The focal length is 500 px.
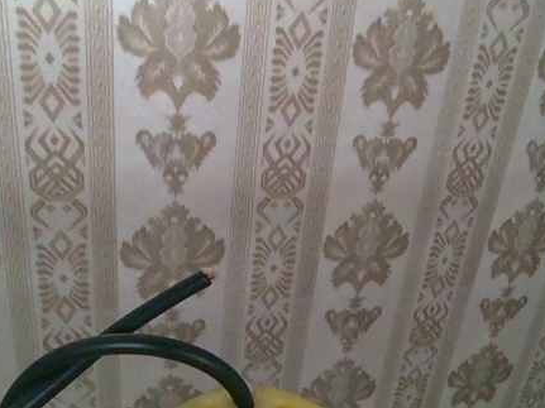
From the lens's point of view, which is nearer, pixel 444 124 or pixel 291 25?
pixel 291 25

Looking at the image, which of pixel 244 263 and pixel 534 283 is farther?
pixel 534 283

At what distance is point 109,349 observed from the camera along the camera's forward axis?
78mm

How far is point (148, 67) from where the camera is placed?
10.96 inches

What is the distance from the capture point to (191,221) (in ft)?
1.05

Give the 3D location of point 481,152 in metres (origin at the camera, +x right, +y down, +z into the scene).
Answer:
(0.150, -0.037, 0.368)

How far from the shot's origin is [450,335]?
0.42 meters

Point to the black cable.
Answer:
(134, 349)

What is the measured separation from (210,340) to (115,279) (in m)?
0.09

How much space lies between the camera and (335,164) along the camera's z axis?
0.34m

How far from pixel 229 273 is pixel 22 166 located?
14.9 centimetres

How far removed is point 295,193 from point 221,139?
64 mm

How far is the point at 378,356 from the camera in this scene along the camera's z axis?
410mm

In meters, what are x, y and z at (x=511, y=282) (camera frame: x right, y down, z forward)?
(0.200, 0.066, 0.424)

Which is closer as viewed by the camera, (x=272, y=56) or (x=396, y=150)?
(x=272, y=56)

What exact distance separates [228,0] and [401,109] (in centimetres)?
13.4

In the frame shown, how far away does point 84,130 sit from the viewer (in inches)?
10.98

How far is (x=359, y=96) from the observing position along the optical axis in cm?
32.4
